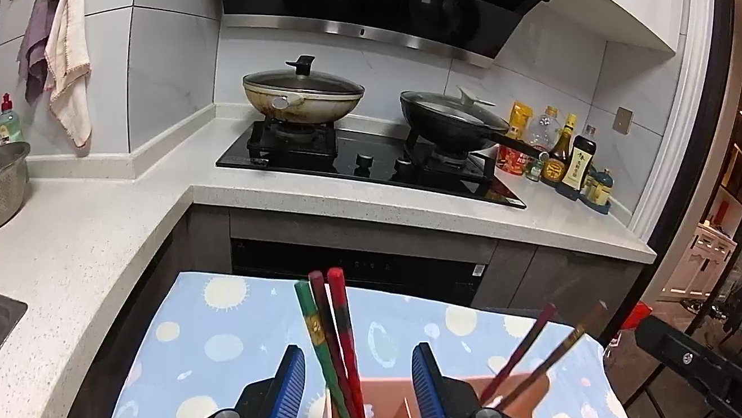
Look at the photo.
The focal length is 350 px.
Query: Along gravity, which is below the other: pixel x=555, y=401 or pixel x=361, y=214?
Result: Pixel x=555, y=401.
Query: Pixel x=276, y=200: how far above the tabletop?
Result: Approx. 0.033 metres.
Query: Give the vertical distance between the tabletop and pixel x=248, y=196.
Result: Approx. 0.034 metres.
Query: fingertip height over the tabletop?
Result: Approx. 0.230 metres.
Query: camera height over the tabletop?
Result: Approx. 0.332 metres.
